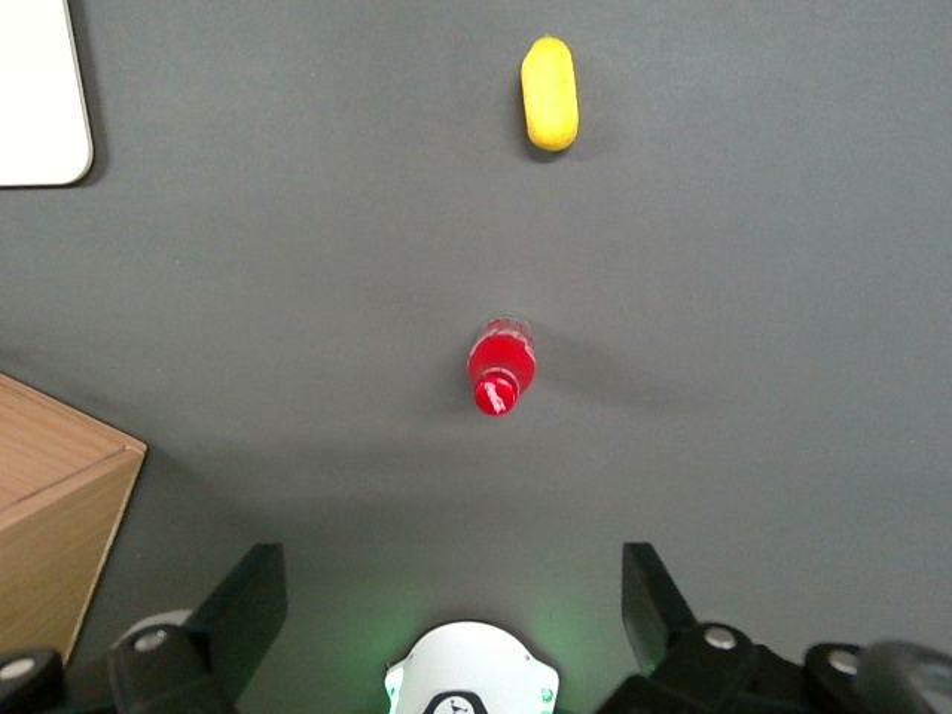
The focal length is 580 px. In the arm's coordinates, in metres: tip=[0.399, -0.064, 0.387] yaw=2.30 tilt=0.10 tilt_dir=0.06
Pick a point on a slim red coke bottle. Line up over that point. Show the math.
Slim red coke bottle: pixel (500, 363)
Spot straight below the gripper: (493, 359)
Gap right in the image ≈ 0.004 m
Gap up in the image ≈ -0.003 m
Image right, in the arm's axes = (cos(yaw), sin(yaw)) = (cos(2.30), sin(2.30)) = (-0.666, 0.746)
Image up, in the arm's axes = (-sin(yaw), cos(yaw)) = (-0.746, -0.666)
Move = gap right × image right + gap up × image up = 0.004 × (-0.666, 0.746) + (-0.003) × (-0.746, -0.666) = (0.000, 0.005) m
New position = tip + move = (0.399, -0.064) + (0.000, 0.005) = (0.399, -0.059) m
Distance to move = √(0.000² + 0.005²) = 0.005 m
Lined up to begin with (within 0.02 m)? 0.005 < 0.02, so yes
